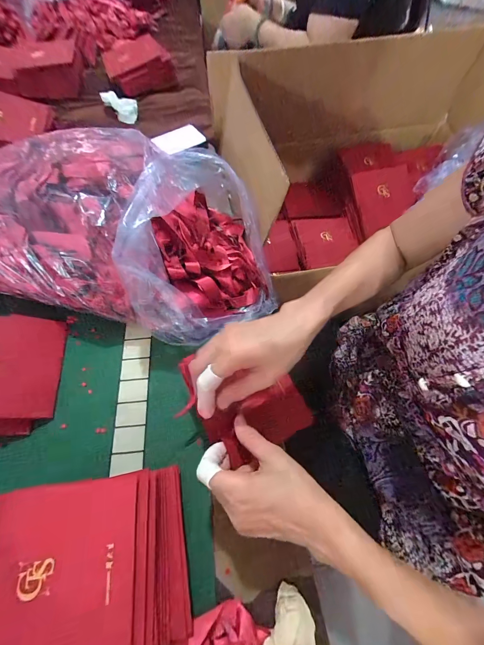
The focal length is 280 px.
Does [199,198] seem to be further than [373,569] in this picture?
Yes

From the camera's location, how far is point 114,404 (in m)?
0.386

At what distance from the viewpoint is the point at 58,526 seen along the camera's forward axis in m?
0.264

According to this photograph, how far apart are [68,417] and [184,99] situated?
0.754 meters

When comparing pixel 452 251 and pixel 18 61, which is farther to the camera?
pixel 18 61

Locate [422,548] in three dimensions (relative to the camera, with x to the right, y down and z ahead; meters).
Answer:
(0.238, 0.298, 0.373)

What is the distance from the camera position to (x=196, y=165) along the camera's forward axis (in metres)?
0.403

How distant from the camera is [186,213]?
1.306 feet

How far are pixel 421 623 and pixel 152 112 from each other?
97.7cm

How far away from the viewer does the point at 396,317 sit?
342mm

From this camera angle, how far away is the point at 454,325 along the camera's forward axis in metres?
0.237

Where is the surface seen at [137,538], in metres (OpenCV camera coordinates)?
(-0.098, 0.204, 0.267)

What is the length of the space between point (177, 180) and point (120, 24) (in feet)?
3.269

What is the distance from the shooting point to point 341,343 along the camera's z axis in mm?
495

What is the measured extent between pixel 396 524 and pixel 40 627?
407mm

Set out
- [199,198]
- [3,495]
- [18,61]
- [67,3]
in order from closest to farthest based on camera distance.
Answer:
[3,495] → [199,198] → [18,61] → [67,3]

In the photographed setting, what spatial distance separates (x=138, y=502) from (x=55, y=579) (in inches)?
3.22

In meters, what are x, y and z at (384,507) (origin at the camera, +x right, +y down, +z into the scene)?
(0.199, 0.258, 0.393)

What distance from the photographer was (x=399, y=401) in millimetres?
351

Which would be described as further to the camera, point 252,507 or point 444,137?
point 444,137

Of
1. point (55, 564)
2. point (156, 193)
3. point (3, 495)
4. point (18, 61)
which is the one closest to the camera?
point (55, 564)

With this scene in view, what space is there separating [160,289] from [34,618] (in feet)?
1.042

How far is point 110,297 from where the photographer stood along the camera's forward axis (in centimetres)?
38.6
